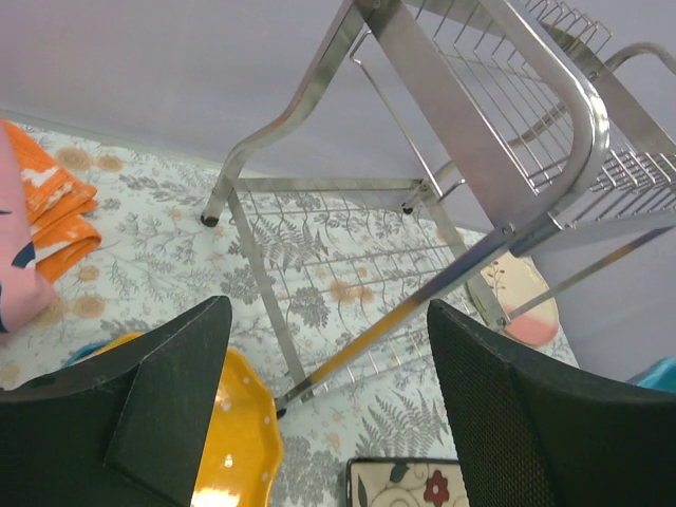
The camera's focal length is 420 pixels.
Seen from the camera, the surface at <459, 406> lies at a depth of 0.11 metres.
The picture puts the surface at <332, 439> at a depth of 0.48 metres.
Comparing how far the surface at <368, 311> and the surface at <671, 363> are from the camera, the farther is the surface at <368, 311>.
